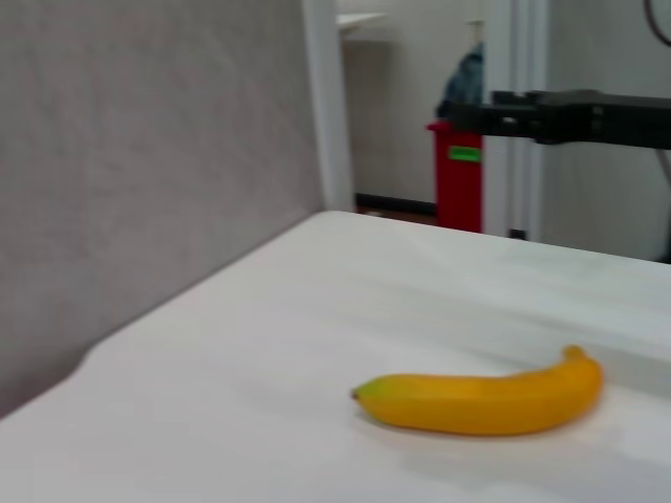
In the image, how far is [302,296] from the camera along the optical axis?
673mm

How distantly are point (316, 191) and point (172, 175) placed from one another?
276 mm

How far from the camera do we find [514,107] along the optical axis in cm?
40.3

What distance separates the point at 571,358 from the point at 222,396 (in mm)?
284

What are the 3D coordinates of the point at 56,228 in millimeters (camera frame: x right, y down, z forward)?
(-229, -21, 542)

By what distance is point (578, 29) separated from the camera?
1532 millimetres

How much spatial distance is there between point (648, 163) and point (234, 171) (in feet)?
5.07

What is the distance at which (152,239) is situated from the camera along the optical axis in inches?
25.18

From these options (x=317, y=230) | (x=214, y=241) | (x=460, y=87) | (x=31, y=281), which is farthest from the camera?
(x=460, y=87)

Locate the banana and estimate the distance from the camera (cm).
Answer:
(482, 396), 45.7 cm

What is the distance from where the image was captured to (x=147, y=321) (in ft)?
2.10

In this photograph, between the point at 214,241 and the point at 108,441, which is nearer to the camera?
the point at 108,441

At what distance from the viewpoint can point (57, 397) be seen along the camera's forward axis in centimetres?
53.5

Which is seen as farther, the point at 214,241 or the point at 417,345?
the point at 214,241

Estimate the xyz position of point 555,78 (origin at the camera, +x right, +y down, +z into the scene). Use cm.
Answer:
(53.1, -41.4, 151.1)

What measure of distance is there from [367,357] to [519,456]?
0.16 m

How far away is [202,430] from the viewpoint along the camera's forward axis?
0.49m

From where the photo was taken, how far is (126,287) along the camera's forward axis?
2.040 feet
